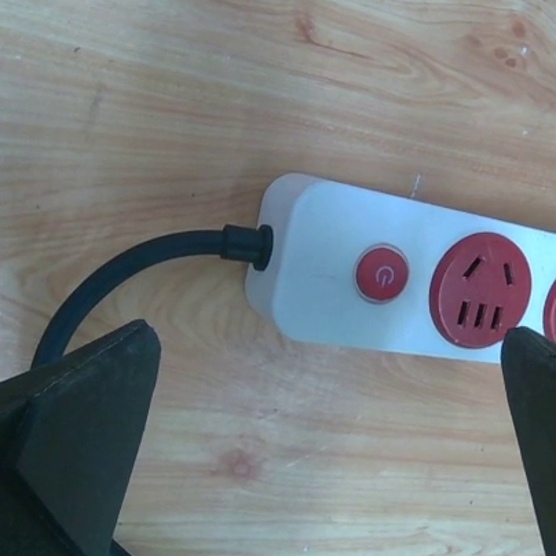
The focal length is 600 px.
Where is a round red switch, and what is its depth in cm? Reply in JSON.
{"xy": [381, 267], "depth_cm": 17.0}
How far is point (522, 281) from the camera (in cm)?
18.8
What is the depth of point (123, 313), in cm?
17.6
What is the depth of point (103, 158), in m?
0.166
